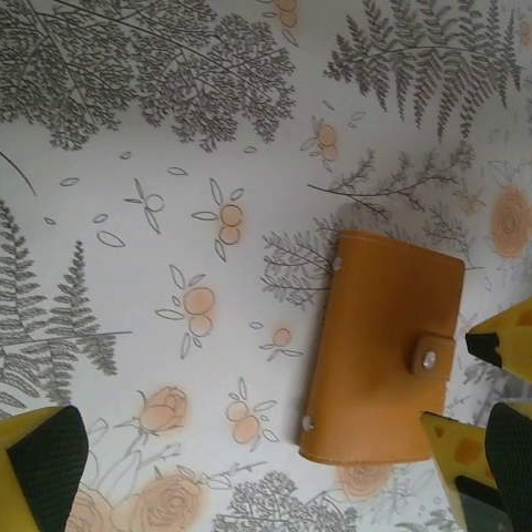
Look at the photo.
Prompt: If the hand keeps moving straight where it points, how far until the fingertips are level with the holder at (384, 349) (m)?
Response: 0.091 meters.

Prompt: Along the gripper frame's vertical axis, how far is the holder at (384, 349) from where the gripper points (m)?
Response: Down: 0.048 meters.

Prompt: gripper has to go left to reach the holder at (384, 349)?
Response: No.

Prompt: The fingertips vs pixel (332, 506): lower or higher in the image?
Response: Higher.

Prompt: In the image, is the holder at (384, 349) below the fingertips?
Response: No.

